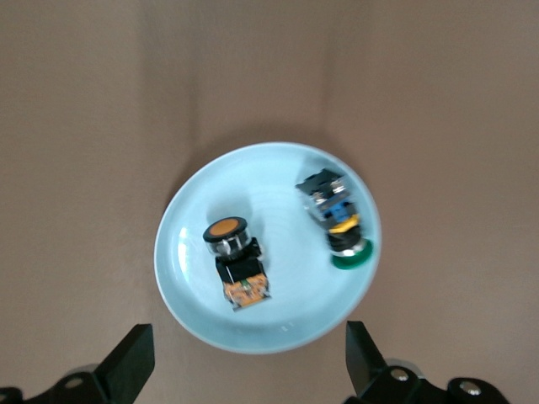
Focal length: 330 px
the light blue plate span across = 18.5 centimetres
greater camera distance (the orange switch, the light blue plate) = the light blue plate
